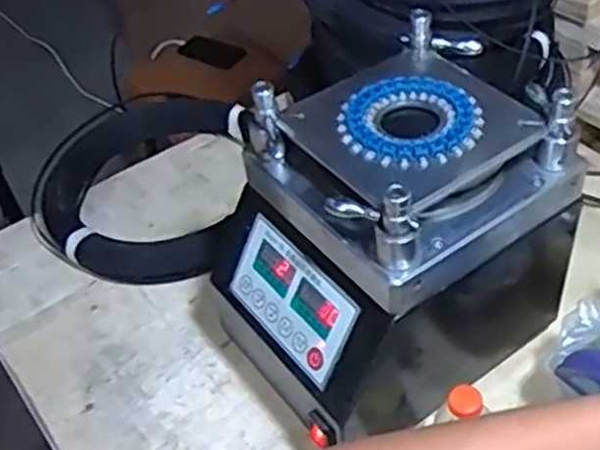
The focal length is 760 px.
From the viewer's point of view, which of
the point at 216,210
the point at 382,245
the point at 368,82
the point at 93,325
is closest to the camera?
the point at 382,245

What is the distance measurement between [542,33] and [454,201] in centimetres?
44.9

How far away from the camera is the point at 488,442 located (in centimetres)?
31.3

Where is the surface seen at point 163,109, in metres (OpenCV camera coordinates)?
(-0.190, -0.162, 1.094)

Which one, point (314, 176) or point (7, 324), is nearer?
point (314, 176)

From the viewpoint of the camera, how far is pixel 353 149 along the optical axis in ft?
2.041

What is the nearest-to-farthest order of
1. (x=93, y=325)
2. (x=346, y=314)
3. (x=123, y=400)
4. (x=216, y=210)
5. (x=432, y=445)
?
(x=432, y=445) < (x=346, y=314) < (x=123, y=400) < (x=93, y=325) < (x=216, y=210)

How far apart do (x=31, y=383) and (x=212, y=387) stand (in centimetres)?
19.8

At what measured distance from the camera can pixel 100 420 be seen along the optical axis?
78.0 cm

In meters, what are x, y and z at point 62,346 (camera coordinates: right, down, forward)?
(-0.263, 0.137, 0.863)

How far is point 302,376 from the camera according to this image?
66.4cm

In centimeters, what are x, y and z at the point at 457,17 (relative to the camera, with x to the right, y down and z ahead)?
(17.8, -23.4, 86.0)

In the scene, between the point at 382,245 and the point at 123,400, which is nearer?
the point at 382,245

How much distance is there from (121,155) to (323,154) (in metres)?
0.528

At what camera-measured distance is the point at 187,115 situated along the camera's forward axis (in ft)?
3.586

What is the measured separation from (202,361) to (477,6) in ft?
1.625

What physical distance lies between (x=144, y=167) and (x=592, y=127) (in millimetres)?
680

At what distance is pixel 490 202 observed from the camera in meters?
0.614

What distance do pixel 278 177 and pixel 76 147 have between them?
482 millimetres

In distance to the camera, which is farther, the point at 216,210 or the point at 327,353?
the point at 216,210

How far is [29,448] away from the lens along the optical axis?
1658 millimetres

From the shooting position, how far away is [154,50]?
195.4 centimetres

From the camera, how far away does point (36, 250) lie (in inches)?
37.83
